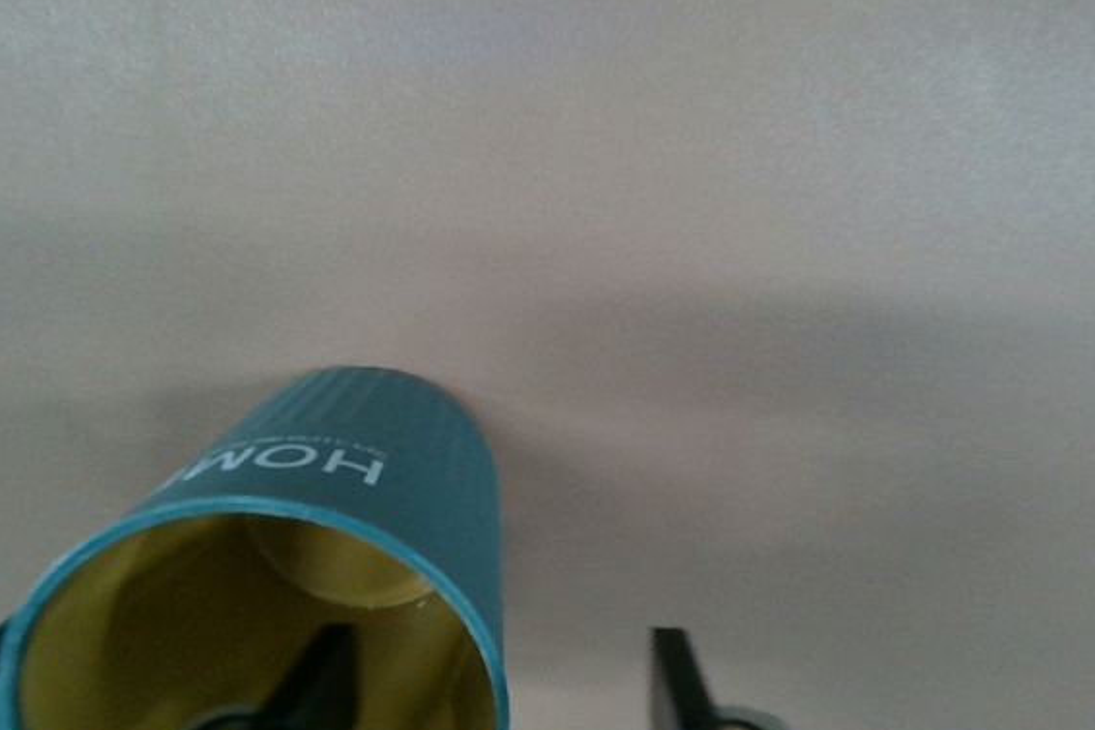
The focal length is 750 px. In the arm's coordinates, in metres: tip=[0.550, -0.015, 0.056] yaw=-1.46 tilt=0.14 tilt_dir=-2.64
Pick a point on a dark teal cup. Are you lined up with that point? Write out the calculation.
Dark teal cup: at (345, 508)
Spot straight below the gripper: (508, 663)
Offset right in the image ≈ -0.023 m
Offset up in the image ≈ 0.052 m
Image right, in the arm's axes = (cos(yaw), sin(yaw)) = (cos(-1.46), sin(-1.46)) = (0.111, -0.994)
Image up, in the arm's axes = (-sin(yaw), cos(yaw)) = (0.994, 0.111)
Move = offset right × image right + offset up × image up = -0.023 × (0.111, -0.994) + 0.052 × (0.994, 0.111) = (0.049, 0.029) m
New position = tip + move = (0.550, -0.015) + (0.049, 0.029) = (0.599, 0.014) m
Length of the move = √(0.049² + 0.029²) = 0.057 m
Lined up (within 0.02 m)? 0.057 ≥ 0.02, so no
